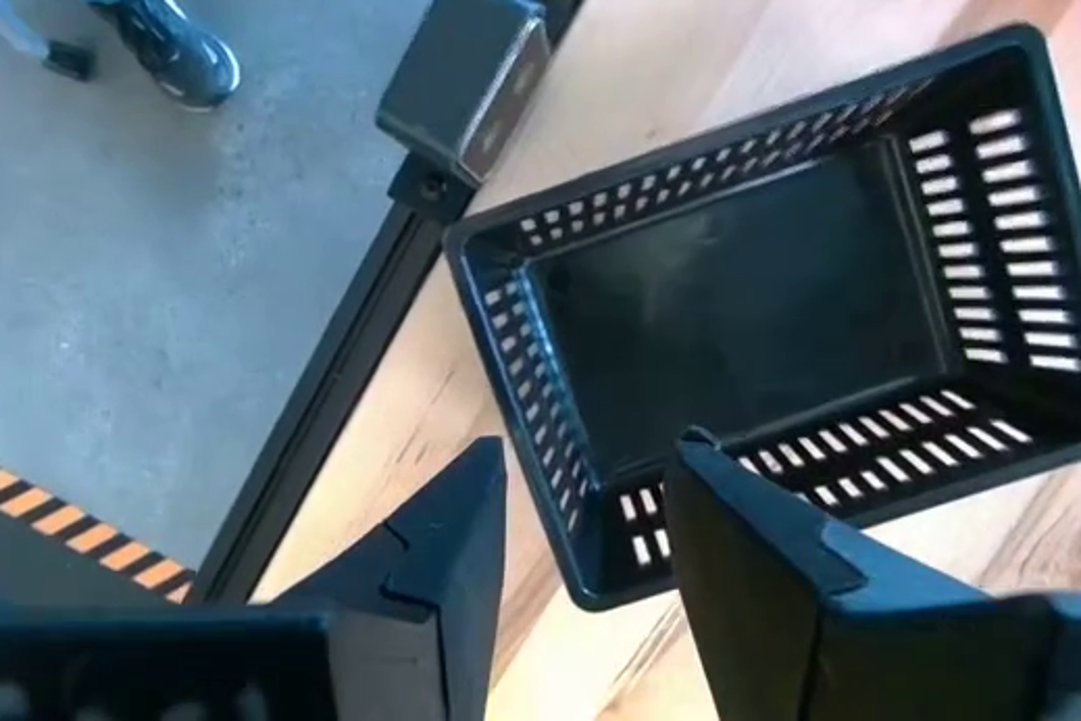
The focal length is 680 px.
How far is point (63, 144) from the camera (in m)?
0.876
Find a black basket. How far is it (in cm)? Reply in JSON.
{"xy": [811, 286], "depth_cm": 22.2}
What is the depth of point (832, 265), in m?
0.221
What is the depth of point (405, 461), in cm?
23.6
